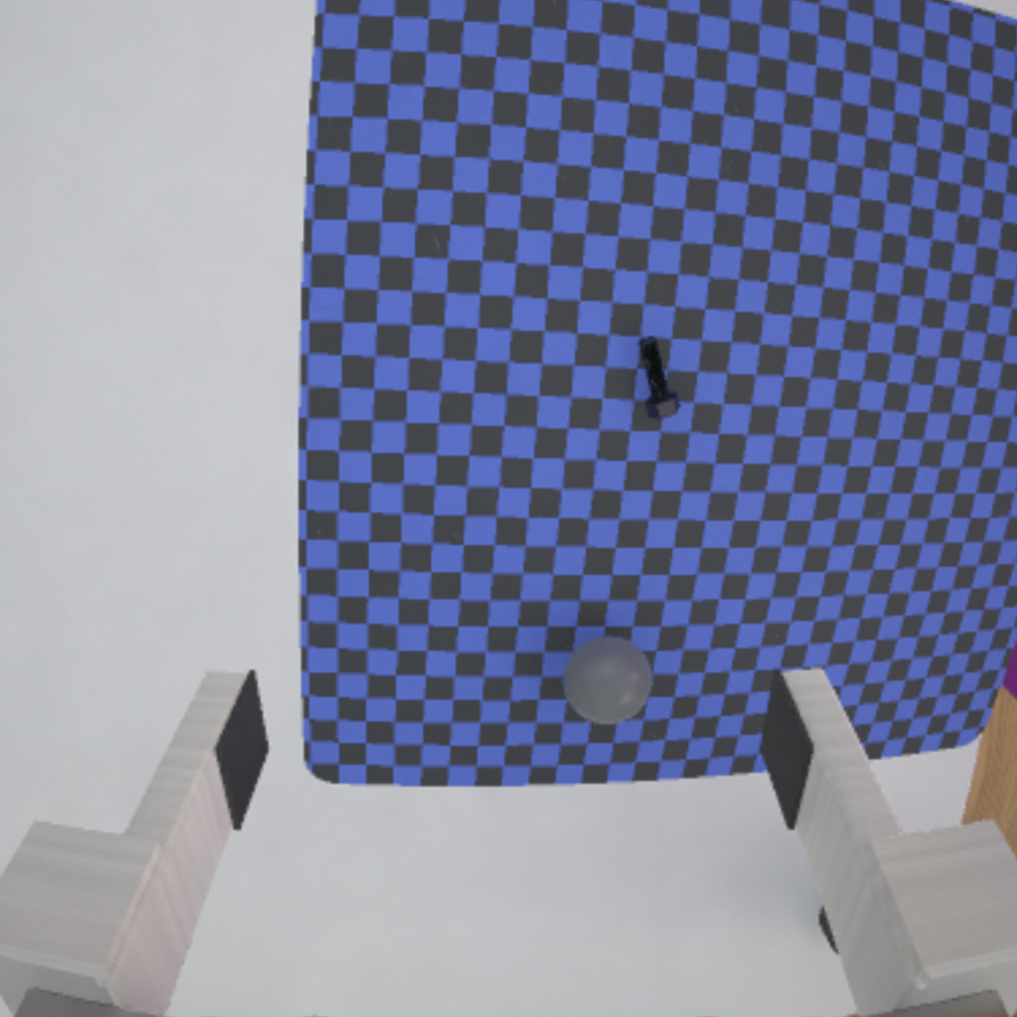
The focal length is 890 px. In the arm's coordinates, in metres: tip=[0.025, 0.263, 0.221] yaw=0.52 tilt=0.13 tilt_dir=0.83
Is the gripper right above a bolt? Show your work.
Bolt: pixel (657, 381)
Spot straight below the gripper: (440, 366)
Gap right in the image ≈ 0.087 m
Gap up in the image ≈ -0.007 m
Image right, in the arm's axes = (cos(yaw), sin(yaw)) = (cos(0.52), sin(0.52)) = (0.868, 0.497)
Image up, in the arm's axes = (-sin(yaw), cos(yaw)) = (-0.497, 0.868)
Move = gap right * image right + gap up * image up = 0.087 * (0.868, 0.497) + (-0.007) * (-0.497, 0.868) = (0.079, 0.037) m
Goal = tip + move = (0.025, 0.263) + (0.079, 0.037) = (0.104, 0.300) m
Distance to move = sqrt(0.079^2 + 0.037^2) = 0.087 m
Lined up (within 0.02 m)? 0.087 >= 0.02, so no
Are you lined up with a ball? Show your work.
Ball: pixel (608, 679)
Spot straight below the gripper: (440, 366)
Gap right in the image ≈ 0.065 m
Gap up in the image ≈ -0.130 m
Image right, in the arm's axes = (cos(yaw), sin(yaw)) = (cos(0.52), sin(0.52)) = (0.868, 0.497)
Image up, in the arm's axes = (-sin(yaw), cos(yaw)) = (-0.497, 0.868)
Move = gap right * image right + gap up * image up = 0.065 * (0.868, 0.497) + (-0.130) * (-0.497, 0.868) = (0.121, -0.081) m
Goal = tip + move = (0.025, 0.263) + (0.121, -0.081) = (0.146, 0.182) m
Distance to move = sqrt(0.121^2 + (-0.081)^2) = 0.146 m
Lined up (within 0.02 m)? 0.146 >= 0.02, so no
